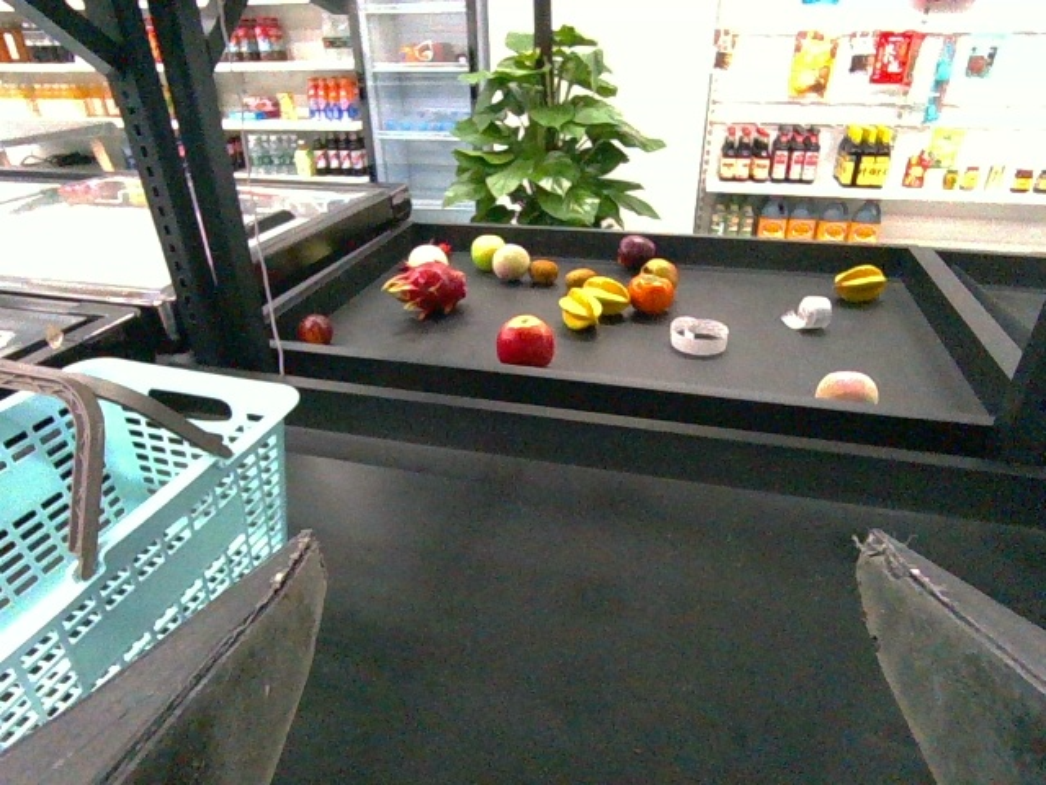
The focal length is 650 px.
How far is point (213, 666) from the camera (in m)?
0.07
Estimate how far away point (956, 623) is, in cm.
7.8
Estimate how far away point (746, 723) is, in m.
0.53
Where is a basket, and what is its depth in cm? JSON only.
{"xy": [190, 519], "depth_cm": 49.1}
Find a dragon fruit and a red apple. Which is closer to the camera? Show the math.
Dragon fruit: pixel (430, 287), depth ~ 126.2 cm
Red apple: pixel (525, 336), depth ~ 107.3 cm
Comparison: 107.3 < 126.2
Answer: red apple
